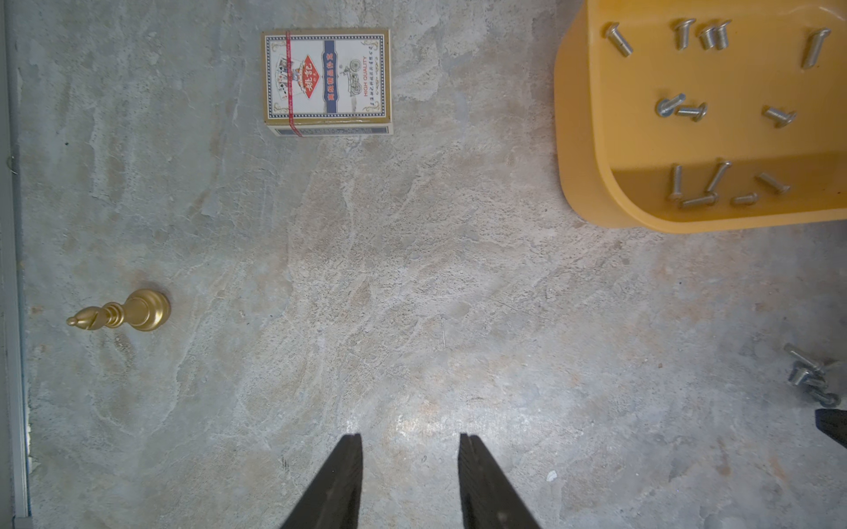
Q: What width must the gripper clear to close on the box?
A: 5.0 cm
B: 3.0 cm
C: 8.4 cm
A: C
Q: Estimate the camera's range to the box.
A: 13.8 cm
B: 42.5 cm
C: 29.2 cm
D: 20.0 cm
A: D
Q: Estimate depth: the short screw seen at [613, 34].
A: 9.5 cm
B: 4.4 cm
C: 20.9 cm
D: 45.8 cm
A: C
